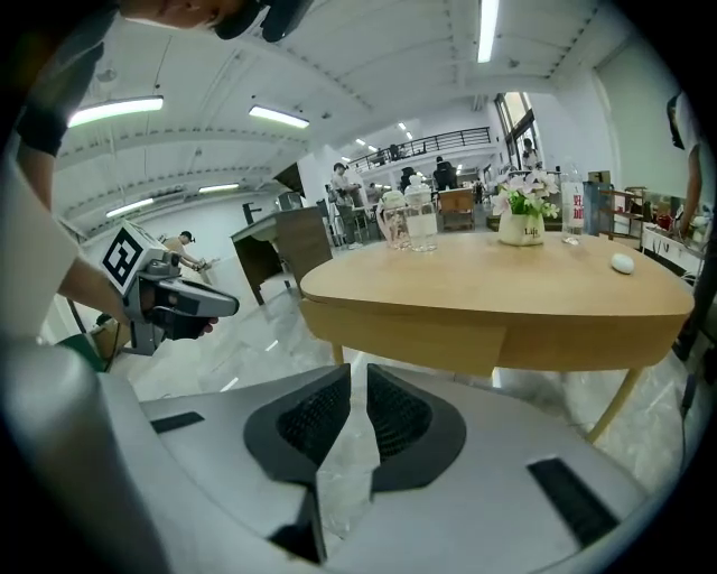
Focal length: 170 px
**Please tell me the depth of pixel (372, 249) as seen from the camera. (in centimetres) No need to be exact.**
62 cm

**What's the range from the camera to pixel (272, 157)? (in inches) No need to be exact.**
149 in

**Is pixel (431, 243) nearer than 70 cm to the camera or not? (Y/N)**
Y

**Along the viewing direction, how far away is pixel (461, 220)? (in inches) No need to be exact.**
108 in

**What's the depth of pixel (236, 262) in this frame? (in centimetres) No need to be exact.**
194 cm

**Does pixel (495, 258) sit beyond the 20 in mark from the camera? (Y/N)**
N

